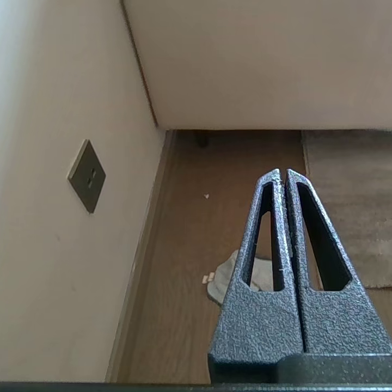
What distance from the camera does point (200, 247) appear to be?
89.1 centimetres

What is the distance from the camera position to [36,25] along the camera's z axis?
456 millimetres

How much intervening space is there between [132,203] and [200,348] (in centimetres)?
33.4

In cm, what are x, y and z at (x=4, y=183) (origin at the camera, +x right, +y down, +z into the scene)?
(-19.4, -1.2, 39.9)

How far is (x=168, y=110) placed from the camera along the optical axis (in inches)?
35.95

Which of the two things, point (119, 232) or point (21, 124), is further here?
point (119, 232)

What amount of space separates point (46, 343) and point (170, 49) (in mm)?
602

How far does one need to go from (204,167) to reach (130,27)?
42.8 centimetres

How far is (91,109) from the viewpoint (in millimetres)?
597

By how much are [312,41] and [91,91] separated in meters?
0.454

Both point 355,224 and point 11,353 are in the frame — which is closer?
point 11,353

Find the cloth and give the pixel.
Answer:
(225, 274)

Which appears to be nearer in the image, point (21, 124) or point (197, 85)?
point (21, 124)

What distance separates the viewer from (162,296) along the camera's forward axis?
822mm

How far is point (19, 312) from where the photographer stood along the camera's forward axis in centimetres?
42.3

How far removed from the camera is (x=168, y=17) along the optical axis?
734 millimetres

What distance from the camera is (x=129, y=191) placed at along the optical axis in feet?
2.538

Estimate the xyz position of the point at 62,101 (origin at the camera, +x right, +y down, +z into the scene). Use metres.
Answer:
(-0.176, -0.127, 0.513)
